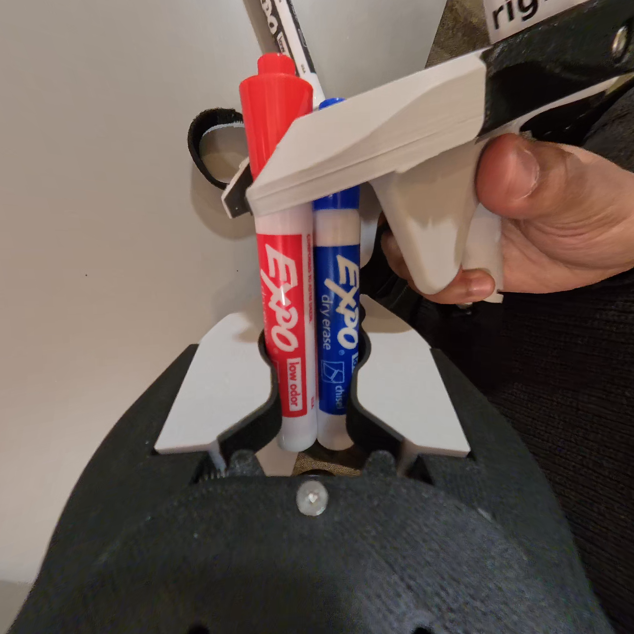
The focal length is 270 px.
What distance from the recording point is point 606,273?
0.444ft

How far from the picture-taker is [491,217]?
12.2 cm

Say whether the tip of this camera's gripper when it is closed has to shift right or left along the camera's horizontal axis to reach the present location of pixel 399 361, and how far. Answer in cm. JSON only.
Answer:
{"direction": "right", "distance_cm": 2.9}

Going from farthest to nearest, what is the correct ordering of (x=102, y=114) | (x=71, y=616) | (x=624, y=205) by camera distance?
(x=102, y=114) > (x=624, y=205) > (x=71, y=616)

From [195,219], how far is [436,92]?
15.8 cm

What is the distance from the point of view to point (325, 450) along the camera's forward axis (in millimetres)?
249

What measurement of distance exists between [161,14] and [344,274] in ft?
0.648

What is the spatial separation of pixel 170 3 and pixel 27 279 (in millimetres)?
179

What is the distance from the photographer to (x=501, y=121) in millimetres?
64

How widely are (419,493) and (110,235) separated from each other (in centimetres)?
20.2

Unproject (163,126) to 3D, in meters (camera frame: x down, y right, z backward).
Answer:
(-0.115, -0.093, -0.161)

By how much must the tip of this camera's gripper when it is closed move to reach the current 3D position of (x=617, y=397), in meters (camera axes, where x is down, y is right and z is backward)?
(0.060, 0.192, -0.024)

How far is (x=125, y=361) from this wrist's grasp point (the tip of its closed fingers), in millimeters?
134

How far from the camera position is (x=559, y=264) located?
0.448 feet

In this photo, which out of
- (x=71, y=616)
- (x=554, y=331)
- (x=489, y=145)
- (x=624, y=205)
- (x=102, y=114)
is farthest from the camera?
(x=554, y=331)

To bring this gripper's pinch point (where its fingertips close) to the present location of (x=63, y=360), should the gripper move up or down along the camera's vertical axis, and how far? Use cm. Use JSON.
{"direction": "down", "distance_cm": 3.6}

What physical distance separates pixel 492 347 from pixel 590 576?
15.5 cm

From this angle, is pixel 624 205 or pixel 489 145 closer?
pixel 489 145

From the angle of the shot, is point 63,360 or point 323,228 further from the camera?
point 63,360

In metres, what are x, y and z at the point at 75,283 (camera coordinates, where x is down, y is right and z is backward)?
(-0.020, -0.147, -0.162)

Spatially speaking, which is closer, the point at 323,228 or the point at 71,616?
the point at 71,616

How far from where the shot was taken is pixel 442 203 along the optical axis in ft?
0.253

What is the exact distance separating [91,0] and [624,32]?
0.769ft

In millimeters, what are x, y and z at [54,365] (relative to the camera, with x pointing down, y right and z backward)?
(30, -163, -166)

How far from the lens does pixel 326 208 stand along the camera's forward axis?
81mm

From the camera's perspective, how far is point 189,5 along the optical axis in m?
0.155

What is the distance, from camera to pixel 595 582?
17.1 centimetres
